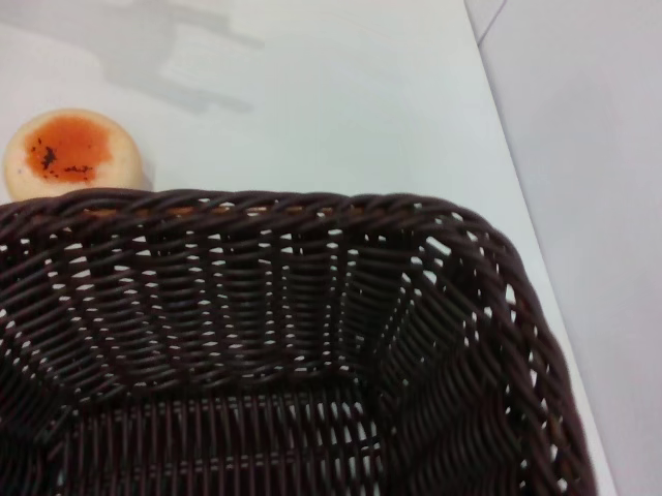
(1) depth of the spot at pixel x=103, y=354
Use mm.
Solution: 280 millimeters
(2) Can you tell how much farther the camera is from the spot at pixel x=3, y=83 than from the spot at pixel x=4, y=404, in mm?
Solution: 124 millimeters
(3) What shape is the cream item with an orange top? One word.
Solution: Round
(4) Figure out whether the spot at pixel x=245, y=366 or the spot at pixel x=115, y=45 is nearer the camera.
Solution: the spot at pixel x=245, y=366
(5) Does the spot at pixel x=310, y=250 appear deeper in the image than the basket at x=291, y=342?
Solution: no
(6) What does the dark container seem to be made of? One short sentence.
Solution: It seems to be made of woven wicker or wicker-like strands.
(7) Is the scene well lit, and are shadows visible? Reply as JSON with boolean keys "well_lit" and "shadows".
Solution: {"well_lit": true, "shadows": true}
